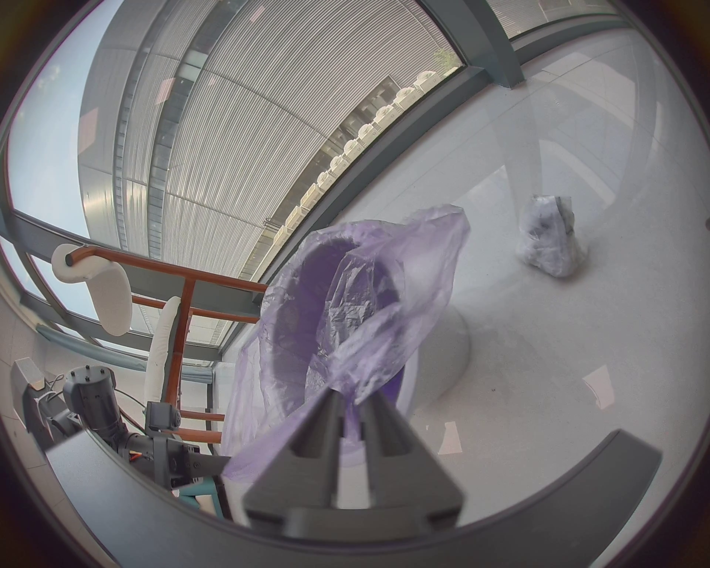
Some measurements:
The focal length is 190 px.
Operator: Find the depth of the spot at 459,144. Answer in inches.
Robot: 14 in
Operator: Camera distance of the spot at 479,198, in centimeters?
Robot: 31 cm
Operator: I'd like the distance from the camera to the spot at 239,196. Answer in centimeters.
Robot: 61 cm
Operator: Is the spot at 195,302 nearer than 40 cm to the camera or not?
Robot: Nope
